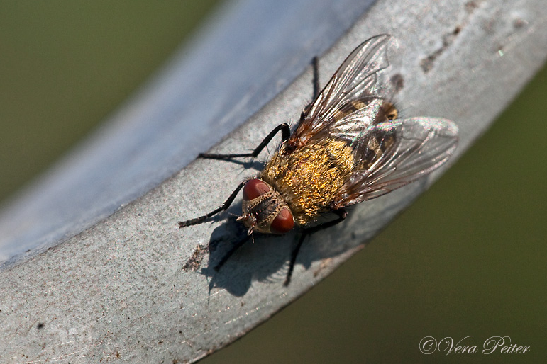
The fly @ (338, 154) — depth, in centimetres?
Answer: 3.9 centimetres.
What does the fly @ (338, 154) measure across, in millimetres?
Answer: 7 millimetres.
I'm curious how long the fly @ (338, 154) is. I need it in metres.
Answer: 0.012 metres.
